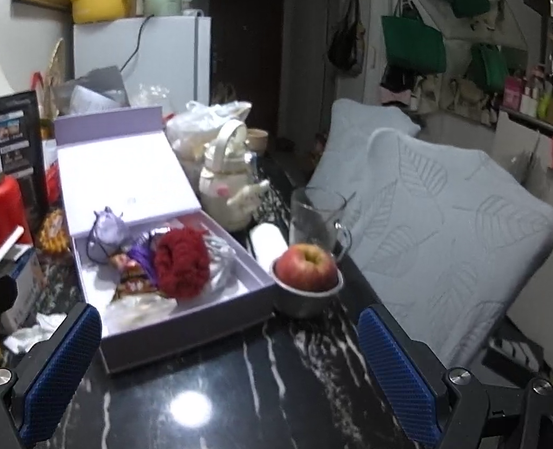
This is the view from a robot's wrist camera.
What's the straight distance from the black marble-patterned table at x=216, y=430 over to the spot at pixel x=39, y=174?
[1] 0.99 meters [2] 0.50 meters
2
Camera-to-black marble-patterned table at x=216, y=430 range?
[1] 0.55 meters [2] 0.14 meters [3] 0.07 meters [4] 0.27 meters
4
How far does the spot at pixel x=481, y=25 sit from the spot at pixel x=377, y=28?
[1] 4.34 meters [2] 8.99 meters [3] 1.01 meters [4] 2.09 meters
3
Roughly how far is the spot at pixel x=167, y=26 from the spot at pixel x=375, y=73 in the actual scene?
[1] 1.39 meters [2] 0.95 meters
1
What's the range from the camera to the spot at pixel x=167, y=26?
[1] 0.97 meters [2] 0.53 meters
1
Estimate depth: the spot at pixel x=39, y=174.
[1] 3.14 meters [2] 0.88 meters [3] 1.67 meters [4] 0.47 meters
4
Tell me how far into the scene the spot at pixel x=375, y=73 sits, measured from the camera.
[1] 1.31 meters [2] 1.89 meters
2
